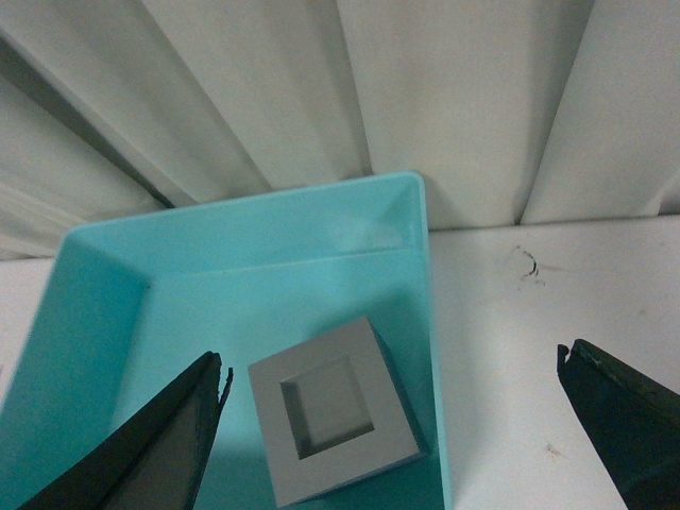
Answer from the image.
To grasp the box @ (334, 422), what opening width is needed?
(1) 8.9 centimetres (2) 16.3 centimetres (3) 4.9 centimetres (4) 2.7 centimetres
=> 1
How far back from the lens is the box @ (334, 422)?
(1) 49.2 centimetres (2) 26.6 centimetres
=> 2
